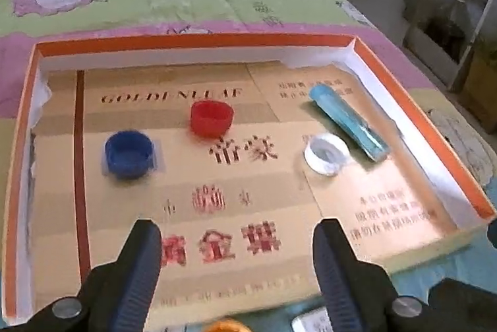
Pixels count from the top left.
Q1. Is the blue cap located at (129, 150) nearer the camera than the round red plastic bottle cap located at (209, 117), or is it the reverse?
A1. blue cap

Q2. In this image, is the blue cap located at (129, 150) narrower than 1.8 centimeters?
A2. no

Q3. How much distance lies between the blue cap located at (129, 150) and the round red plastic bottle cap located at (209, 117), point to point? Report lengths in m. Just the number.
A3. 0.07

